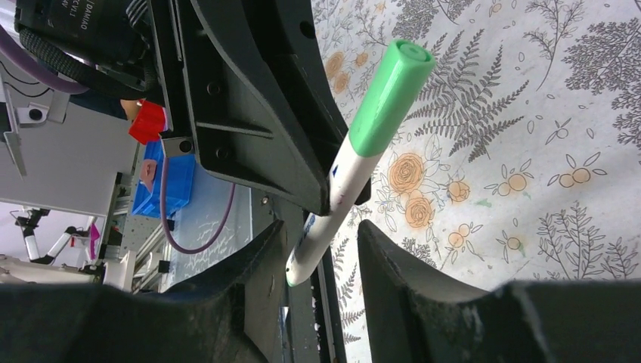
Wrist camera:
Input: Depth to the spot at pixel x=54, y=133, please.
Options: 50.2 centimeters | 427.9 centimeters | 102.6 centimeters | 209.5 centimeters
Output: 209.5 centimeters
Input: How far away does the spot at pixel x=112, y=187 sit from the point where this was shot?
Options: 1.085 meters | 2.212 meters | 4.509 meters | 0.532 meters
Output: 2.212 meters
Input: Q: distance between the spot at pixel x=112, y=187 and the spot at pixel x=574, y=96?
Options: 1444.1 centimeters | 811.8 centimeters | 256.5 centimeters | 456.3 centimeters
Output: 256.5 centimeters
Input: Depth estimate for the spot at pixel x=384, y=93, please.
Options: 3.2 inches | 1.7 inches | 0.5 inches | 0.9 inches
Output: 3.2 inches
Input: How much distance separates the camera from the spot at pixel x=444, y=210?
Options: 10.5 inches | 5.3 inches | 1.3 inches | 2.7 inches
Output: 10.5 inches
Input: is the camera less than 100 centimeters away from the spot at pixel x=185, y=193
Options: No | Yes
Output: Yes
